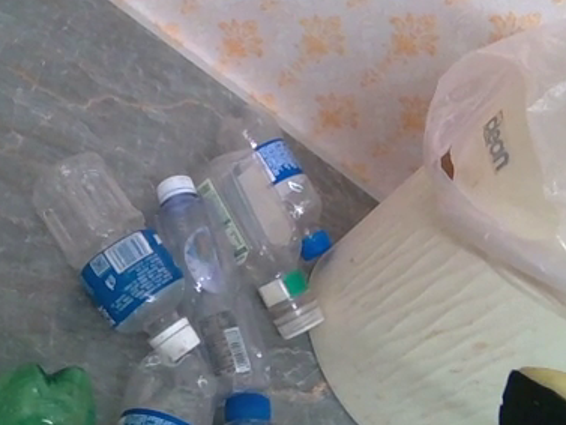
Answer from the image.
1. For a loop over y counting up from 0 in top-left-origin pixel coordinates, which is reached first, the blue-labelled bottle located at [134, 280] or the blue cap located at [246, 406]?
The blue-labelled bottle
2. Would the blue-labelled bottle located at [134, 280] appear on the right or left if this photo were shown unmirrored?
Left
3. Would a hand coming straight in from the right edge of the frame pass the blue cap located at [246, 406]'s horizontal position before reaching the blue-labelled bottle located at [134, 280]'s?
Yes
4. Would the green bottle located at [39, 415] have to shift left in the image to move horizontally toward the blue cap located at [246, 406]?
No
